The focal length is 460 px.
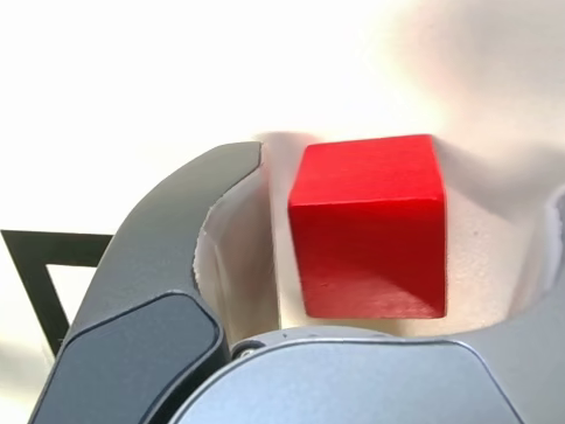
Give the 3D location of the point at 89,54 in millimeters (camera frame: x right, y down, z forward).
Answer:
(-66, -54, 151)

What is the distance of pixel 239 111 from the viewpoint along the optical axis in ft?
0.499

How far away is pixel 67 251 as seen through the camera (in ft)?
0.655

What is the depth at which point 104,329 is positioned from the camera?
7.0 cm

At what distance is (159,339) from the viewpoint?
67 millimetres

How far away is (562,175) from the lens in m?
0.145

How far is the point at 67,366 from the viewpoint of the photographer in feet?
0.215

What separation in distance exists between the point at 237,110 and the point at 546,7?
3.70 inches

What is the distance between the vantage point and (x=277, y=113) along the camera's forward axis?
0.493 ft

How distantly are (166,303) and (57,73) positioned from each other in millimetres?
122

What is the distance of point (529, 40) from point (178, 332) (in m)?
0.122

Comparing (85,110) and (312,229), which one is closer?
(312,229)

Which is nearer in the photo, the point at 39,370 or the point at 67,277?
the point at 67,277

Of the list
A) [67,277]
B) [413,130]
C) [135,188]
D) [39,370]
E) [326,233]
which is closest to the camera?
[326,233]

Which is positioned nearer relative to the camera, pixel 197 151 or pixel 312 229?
pixel 312 229

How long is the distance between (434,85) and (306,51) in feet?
0.132

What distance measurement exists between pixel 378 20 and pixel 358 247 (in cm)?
6.6

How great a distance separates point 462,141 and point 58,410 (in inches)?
5.13

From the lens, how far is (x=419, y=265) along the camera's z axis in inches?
4.76

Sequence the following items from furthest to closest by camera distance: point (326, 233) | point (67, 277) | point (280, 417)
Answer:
point (67, 277) > point (326, 233) > point (280, 417)

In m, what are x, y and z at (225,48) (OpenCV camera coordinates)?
(-0.018, -0.052, 0.142)

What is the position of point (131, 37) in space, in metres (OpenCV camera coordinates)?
(-0.050, -0.057, 0.145)

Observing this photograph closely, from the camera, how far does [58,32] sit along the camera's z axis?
0.487ft
